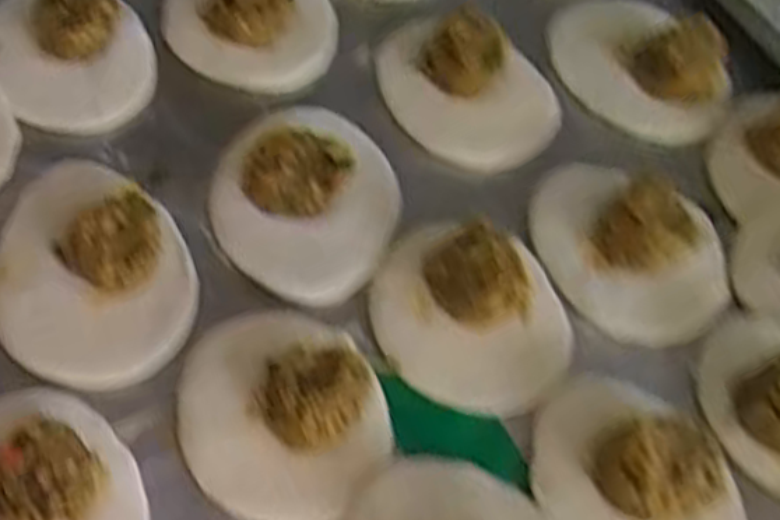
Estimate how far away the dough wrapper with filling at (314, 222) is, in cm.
44.3
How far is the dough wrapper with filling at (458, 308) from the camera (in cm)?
41.7
